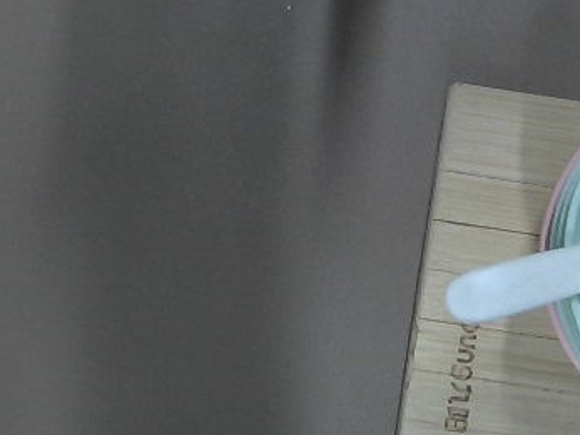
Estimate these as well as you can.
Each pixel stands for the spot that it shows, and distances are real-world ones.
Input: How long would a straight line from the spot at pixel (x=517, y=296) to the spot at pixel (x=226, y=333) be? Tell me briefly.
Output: Close to 16.4 cm.
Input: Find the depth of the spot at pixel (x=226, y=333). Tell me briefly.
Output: About 36.6 cm from the camera.
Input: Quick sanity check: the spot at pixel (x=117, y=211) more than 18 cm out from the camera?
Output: yes
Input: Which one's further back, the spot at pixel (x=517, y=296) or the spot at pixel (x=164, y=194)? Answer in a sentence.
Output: The spot at pixel (x=164, y=194), it's more distant.
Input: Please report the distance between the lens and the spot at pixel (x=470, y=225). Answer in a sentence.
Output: It's 34.5 cm away.
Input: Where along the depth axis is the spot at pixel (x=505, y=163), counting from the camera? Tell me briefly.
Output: Somewhere near 34.4 cm.
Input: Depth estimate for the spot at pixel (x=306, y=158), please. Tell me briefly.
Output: 36.2 cm, roughly.
